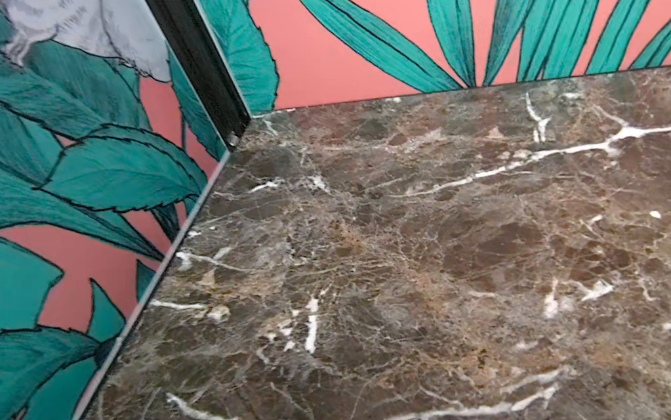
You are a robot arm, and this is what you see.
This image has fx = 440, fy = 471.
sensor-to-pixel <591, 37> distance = 39.2 cm
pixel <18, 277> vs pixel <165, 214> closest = pixel <18, 277>
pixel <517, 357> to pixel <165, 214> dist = 34.4 cm
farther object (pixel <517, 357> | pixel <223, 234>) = pixel <223, 234>
